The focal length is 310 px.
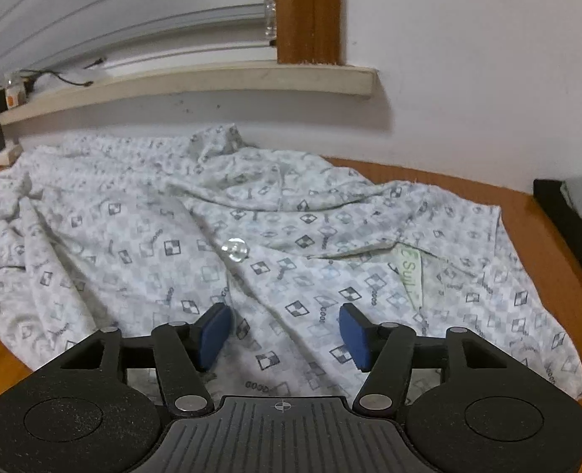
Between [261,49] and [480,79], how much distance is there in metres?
0.299

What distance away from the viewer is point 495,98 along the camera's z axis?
270mm

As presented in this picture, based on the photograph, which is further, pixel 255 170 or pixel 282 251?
pixel 255 170

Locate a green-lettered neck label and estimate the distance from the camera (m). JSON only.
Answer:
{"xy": [410, 271], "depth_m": 0.190}

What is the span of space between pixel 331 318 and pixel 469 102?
0.287 meters

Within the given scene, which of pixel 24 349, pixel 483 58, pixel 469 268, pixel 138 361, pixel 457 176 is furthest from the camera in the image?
pixel 457 176

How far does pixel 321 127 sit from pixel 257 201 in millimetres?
147

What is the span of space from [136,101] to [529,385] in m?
0.497

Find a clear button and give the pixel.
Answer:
[234, 249]

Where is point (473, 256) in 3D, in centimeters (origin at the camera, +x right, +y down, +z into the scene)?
(12.9, 1.3, 19.5)

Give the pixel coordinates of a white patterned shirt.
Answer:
[177,233]

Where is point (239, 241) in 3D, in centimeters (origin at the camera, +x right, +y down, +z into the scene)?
(-3.5, 0.3, 21.5)

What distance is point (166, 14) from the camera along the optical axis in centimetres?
37.5

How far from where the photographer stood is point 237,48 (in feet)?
1.335

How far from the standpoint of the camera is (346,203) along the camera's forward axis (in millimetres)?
260

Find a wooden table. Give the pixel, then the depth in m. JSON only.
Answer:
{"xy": [530, 225], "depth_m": 0.250}

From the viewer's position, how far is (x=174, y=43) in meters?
0.417

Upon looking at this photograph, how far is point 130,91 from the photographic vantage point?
0.339 meters

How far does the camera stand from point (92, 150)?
362mm

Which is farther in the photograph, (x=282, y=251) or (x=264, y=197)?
(x=264, y=197)

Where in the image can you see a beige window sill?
(211, 82)

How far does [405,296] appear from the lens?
0.558ft
